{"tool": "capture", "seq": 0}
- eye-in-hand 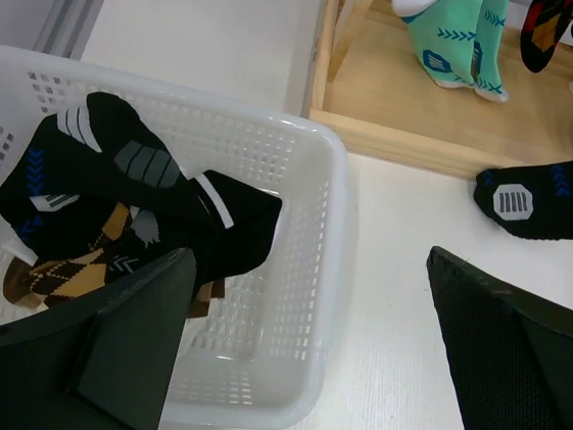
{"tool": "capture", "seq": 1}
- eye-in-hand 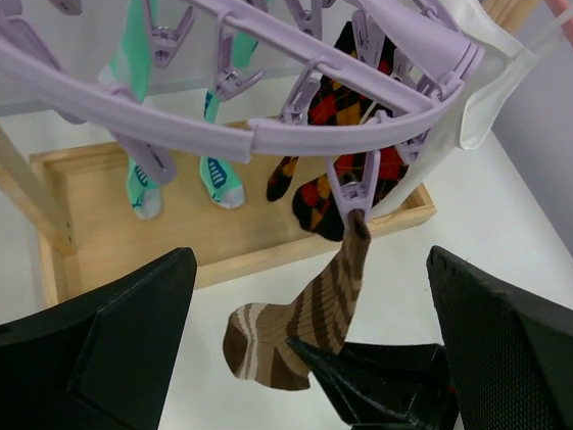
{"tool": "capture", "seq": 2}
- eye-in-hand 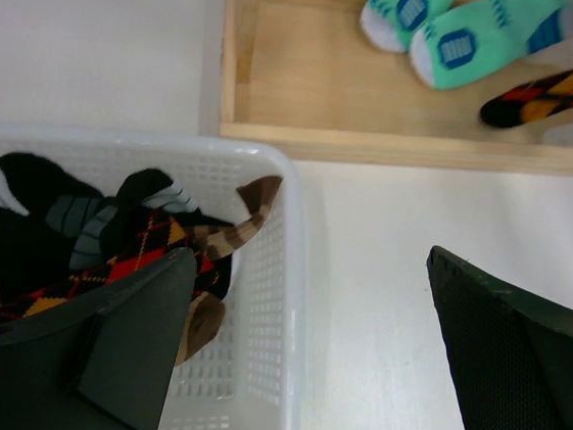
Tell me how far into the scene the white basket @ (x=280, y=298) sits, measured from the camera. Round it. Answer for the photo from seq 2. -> approximately 33cm
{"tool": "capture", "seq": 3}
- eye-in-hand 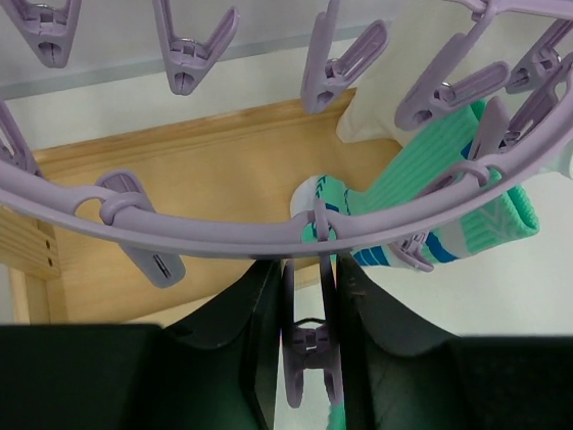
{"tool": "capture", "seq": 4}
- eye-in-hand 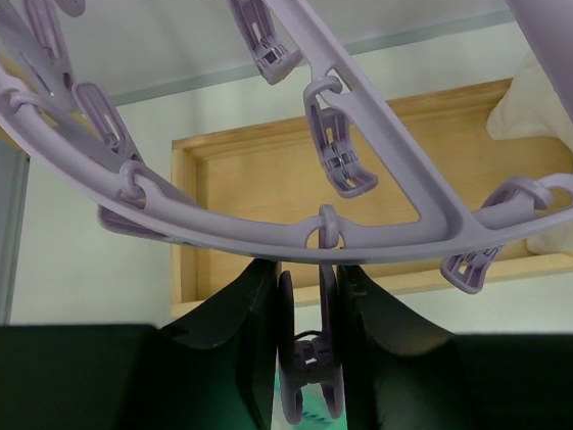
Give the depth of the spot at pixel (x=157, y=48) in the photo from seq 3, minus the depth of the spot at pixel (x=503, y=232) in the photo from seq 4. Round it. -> 47cm
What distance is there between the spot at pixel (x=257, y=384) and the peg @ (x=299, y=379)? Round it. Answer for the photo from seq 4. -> approximately 4cm
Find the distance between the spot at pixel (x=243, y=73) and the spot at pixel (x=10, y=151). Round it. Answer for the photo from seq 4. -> approximately 44cm
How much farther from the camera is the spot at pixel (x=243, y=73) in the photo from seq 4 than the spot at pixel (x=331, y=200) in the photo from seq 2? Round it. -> 17cm
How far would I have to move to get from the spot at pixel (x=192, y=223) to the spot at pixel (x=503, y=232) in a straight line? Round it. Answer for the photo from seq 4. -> approximately 9cm
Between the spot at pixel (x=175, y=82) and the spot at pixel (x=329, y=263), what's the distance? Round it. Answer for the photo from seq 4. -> approximately 62cm
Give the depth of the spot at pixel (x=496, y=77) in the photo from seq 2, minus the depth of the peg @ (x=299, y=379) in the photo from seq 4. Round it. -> 42cm
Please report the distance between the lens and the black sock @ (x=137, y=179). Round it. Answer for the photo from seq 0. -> approximately 38cm
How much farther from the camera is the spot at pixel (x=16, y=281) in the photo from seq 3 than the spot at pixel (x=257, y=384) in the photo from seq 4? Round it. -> 34cm
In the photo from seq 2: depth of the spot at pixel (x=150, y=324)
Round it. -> approximately 11cm
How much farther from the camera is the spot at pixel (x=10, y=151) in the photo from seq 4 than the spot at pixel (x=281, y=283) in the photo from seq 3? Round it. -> 58cm
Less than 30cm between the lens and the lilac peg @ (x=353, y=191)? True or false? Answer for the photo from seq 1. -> true
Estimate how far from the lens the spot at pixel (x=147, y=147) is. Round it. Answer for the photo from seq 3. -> approximately 51cm
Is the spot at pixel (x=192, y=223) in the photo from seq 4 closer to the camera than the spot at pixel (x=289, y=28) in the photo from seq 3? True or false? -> true
